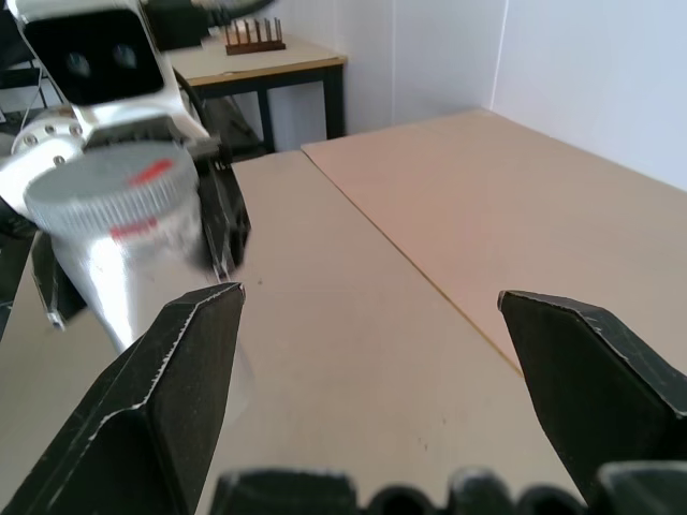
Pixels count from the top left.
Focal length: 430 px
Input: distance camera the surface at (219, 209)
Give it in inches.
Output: 6.1 in.
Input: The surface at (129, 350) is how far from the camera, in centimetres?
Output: 6.7 cm.
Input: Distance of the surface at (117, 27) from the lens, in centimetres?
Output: 15.6 cm.
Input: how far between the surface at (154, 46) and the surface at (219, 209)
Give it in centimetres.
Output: 7.4 cm.
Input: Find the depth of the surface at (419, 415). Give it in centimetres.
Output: 30.0 cm.
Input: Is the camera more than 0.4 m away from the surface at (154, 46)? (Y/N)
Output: N.
